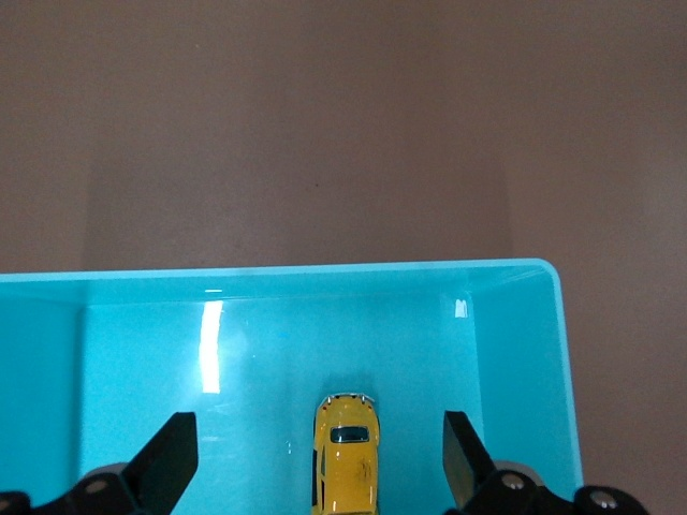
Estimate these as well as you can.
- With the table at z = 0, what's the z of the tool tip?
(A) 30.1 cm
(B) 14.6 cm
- (B) 14.6 cm
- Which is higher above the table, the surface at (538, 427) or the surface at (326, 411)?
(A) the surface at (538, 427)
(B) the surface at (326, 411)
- (A) the surface at (538, 427)
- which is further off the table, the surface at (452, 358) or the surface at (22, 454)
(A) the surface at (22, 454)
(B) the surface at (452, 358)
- (A) the surface at (22, 454)
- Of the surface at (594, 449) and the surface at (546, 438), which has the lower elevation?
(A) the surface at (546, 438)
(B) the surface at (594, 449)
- (B) the surface at (594, 449)
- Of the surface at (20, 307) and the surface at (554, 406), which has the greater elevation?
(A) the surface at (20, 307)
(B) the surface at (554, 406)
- (B) the surface at (554, 406)
